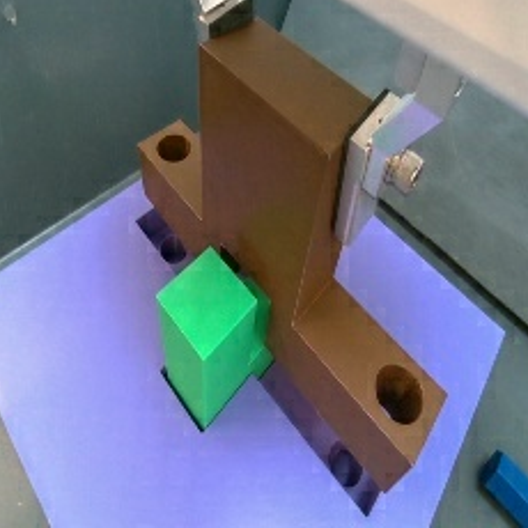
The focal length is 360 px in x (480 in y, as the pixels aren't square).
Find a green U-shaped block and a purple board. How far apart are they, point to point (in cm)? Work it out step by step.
Green U-shaped block: pixel (212, 322), depth ≈ 14.4 cm
Purple board: pixel (72, 359), depth ≈ 18.2 cm
Difference in the image plane ≈ 8.1 cm
Depth difference = 18.2 − 14.4 = 3.8 cm
Distance = √(difference in the image plane² + depth difference²) = √(8.1² + 3.8²) = 8.9 cm
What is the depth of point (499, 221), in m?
0.304
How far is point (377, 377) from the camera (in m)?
0.155
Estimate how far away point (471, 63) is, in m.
0.066
